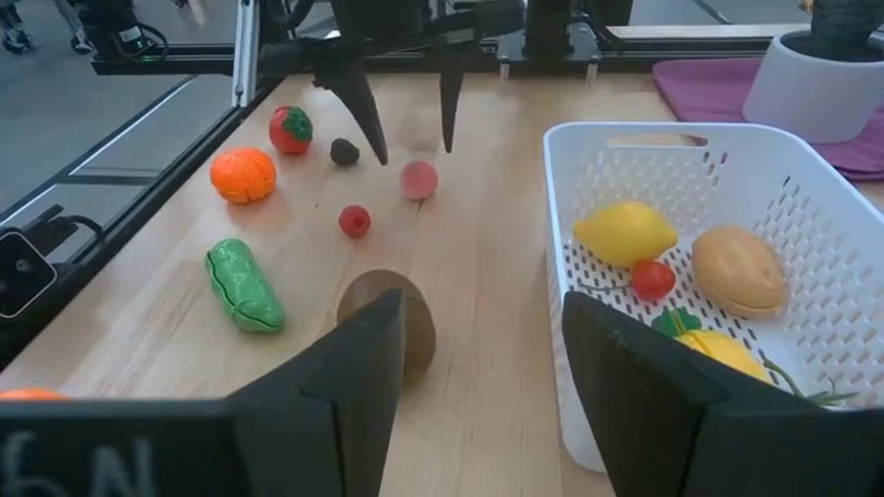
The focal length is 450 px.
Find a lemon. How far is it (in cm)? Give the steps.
Location: (625, 232)
Endpoints: (592, 251), (662, 216)
Span in pixels = sqrt((662 - 592)**2 + (251 - 216)**2) = 78 px
Real span ~ 4.9 cm
Distance from the camera = focal length * real span / span in pixels = 450 * 4.9 / 78 = 28.3 cm
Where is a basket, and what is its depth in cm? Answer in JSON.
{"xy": [723, 173], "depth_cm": 29.1}
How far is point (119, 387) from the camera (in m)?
0.26
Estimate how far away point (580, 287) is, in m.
0.29
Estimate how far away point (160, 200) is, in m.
0.40
